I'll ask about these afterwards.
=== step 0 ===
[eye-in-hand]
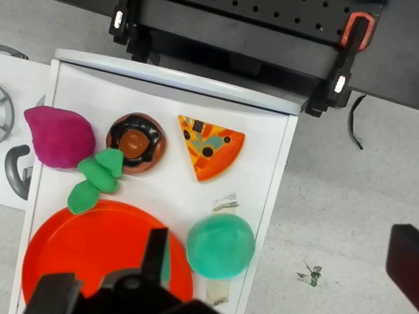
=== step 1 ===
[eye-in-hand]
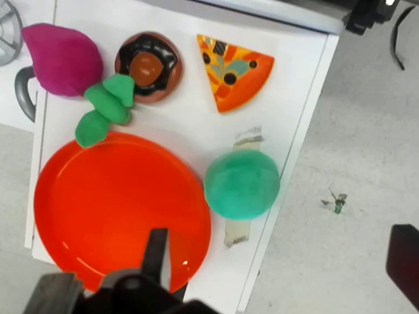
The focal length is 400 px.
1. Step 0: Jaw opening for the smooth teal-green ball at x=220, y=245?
About 6.6 cm.
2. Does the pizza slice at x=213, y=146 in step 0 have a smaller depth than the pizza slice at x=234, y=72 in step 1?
No.
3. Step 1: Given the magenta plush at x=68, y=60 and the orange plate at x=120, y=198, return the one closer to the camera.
The magenta plush.
